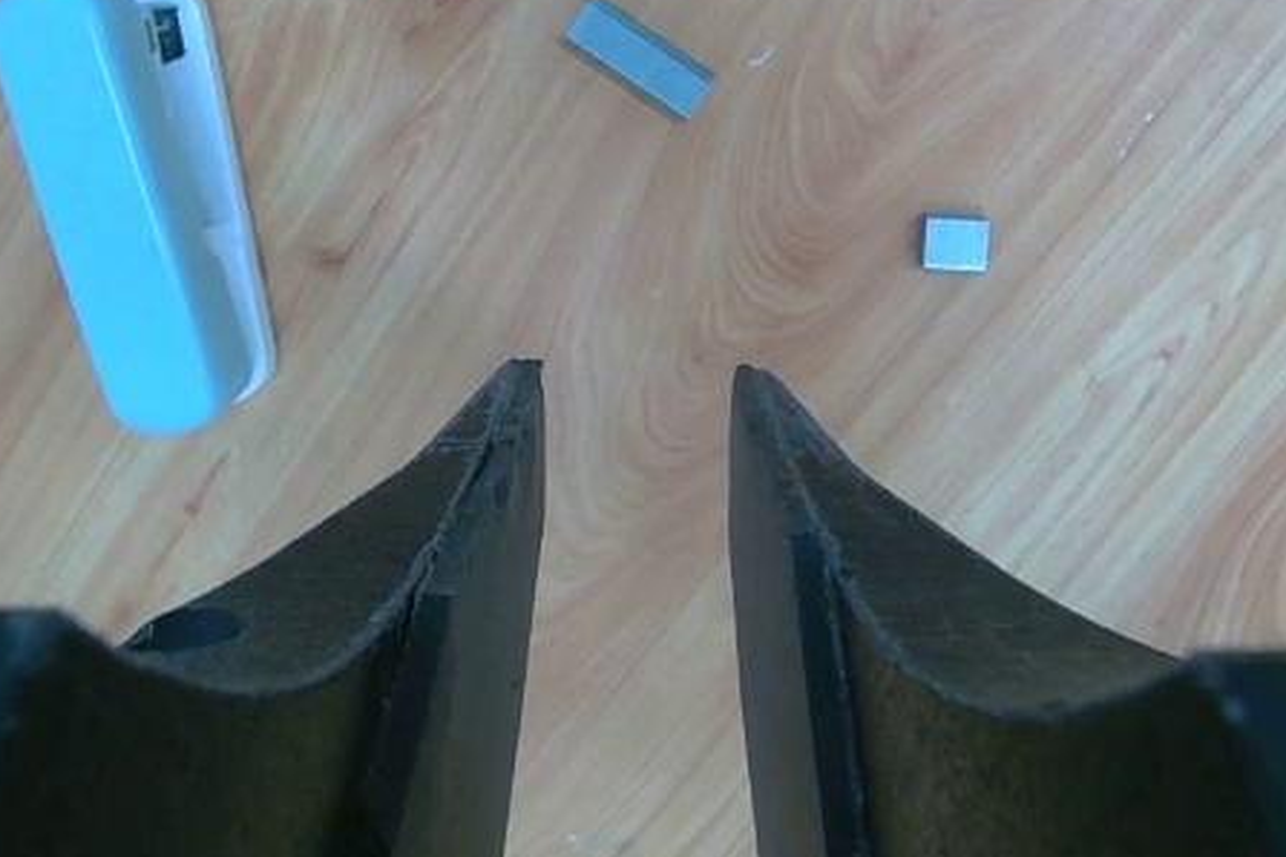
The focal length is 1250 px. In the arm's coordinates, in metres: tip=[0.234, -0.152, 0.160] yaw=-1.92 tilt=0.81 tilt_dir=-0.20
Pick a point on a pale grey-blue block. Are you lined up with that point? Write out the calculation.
Pale grey-blue block: at (608, 33)
Going straight down, the gripper lands at: (727, 263)
Error right in the picture ≈ -0.029 m
Error up in the picture ≈ 0.054 m
Picture right, in the arm's axes = (cos(yaw), sin(yaw)) = (cos(-1.92), sin(-1.92)) = (-0.342, -0.940)
Picture up, in the arm's axes = (-sin(yaw), cos(yaw)) = (0.940, -0.342)
Move = error right × picture right + error up × picture up = -0.029 × (-0.342, -0.940) + 0.054 × (0.940, -0.342) = (0.061, 0.009) m
Target = tip + move = (0.234, -0.152) + (0.061, 0.009) = (0.295, -0.143) m
Length of the move = √(0.061² + 0.009²) = 0.062 m
Lined up (within 0.02 m)? 0.062 ≥ 0.02, so no
